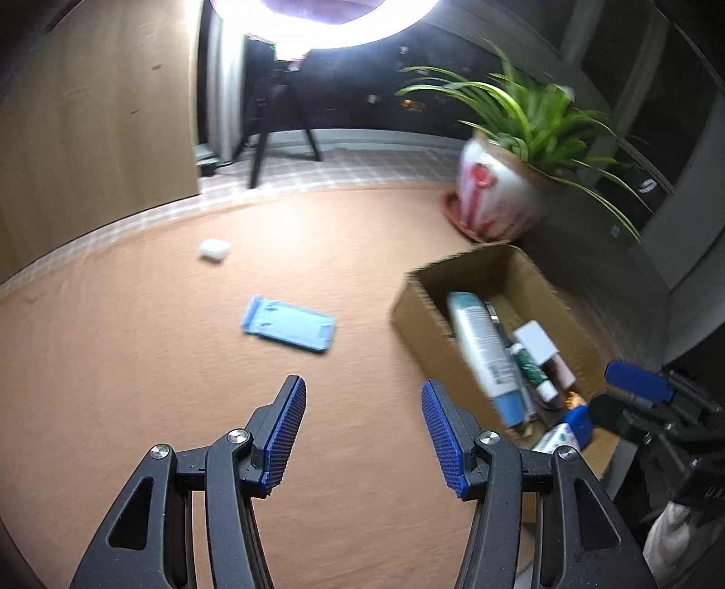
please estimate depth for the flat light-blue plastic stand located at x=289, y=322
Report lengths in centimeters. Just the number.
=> 24.6
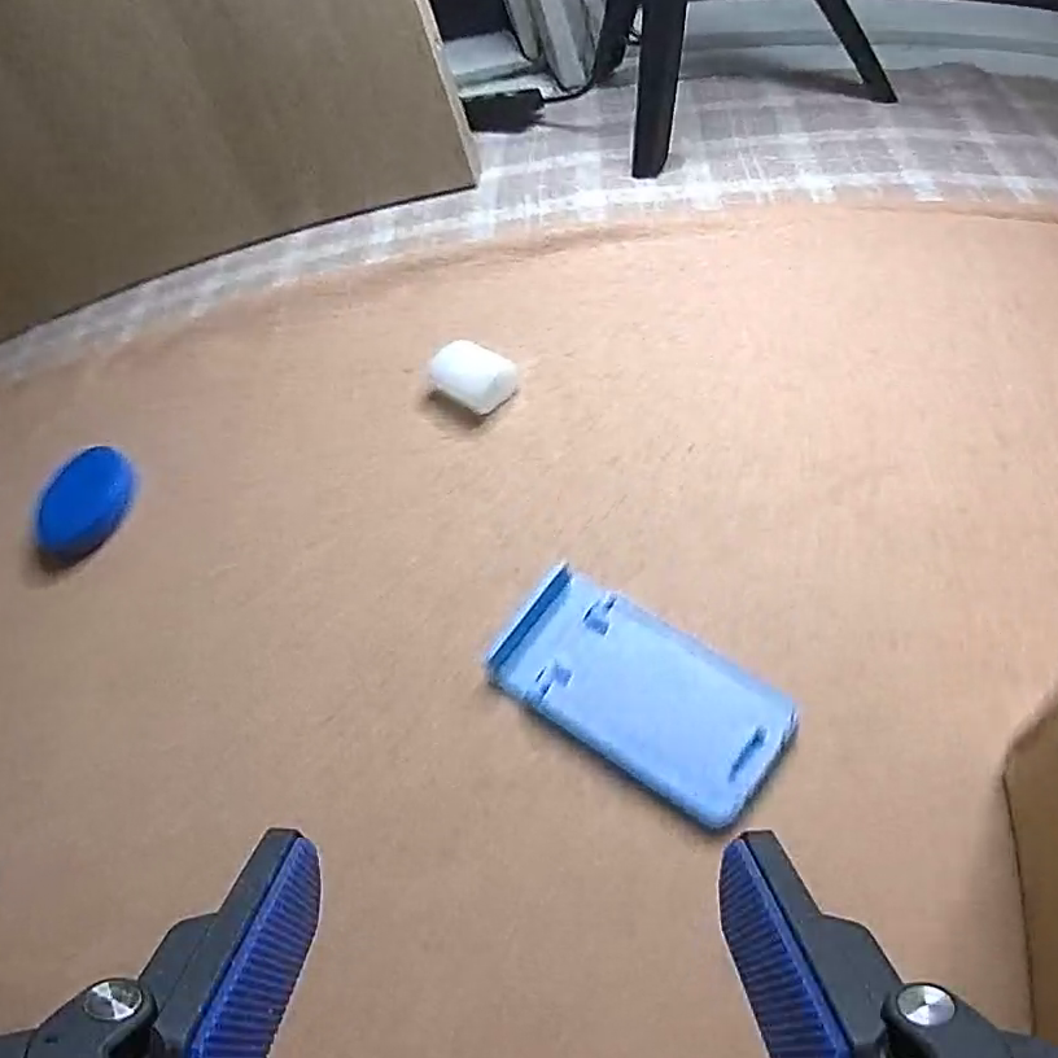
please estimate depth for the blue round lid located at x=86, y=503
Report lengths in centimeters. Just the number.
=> 28.4
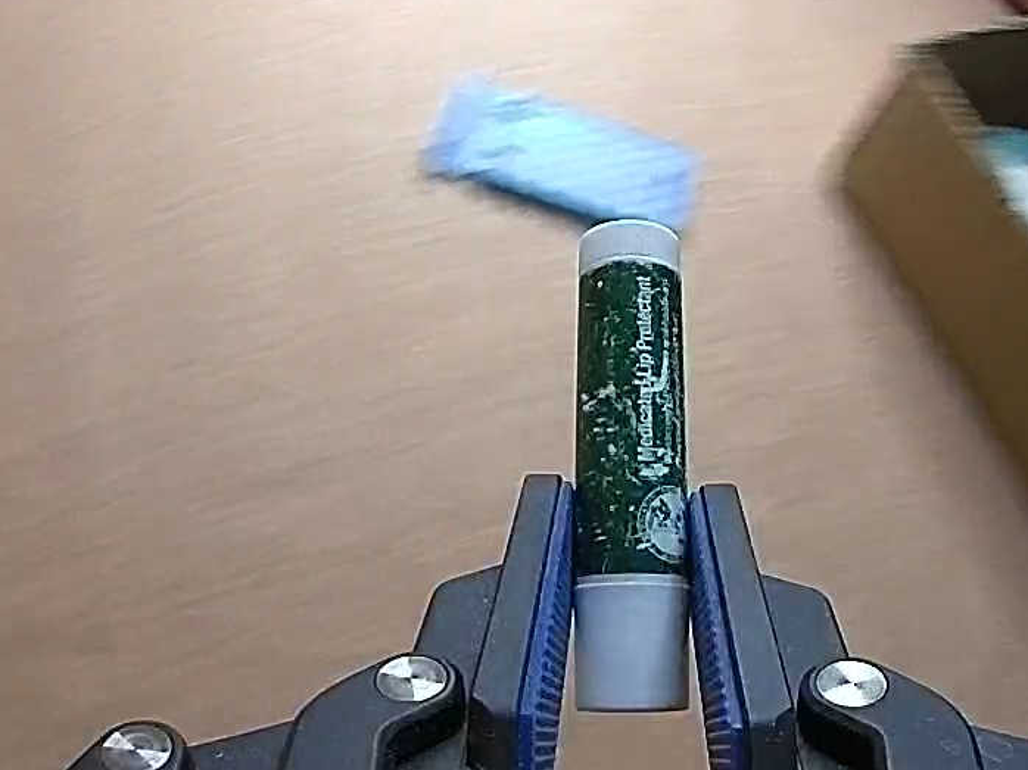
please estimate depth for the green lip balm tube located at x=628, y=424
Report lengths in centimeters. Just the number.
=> 12.0
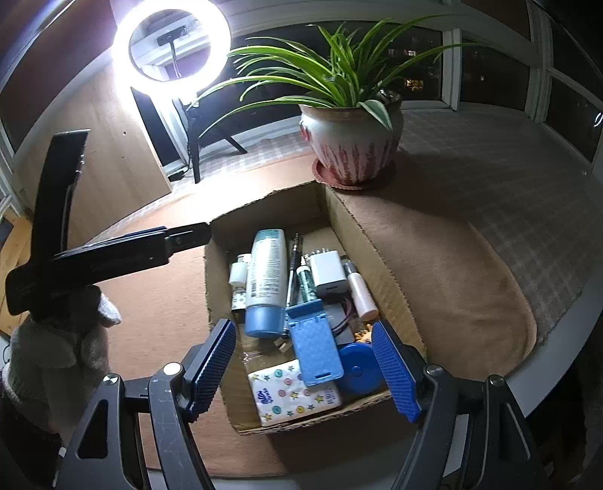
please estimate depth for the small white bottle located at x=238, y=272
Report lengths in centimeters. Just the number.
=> 27.9
